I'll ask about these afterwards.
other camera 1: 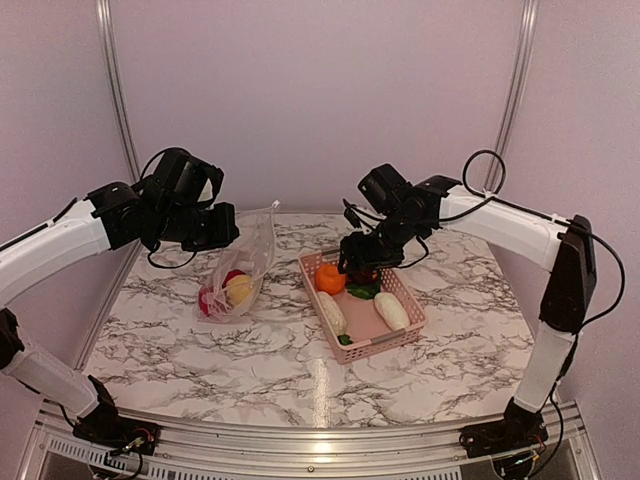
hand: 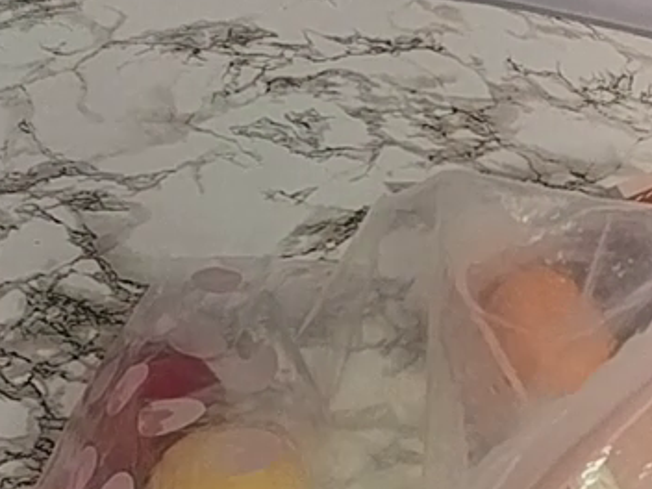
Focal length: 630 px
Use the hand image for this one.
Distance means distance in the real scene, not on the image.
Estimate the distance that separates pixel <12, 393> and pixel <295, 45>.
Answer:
322 millimeters
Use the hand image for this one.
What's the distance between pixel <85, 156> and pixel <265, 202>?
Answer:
127 millimeters
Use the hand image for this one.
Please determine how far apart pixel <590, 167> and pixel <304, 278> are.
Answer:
266 millimeters
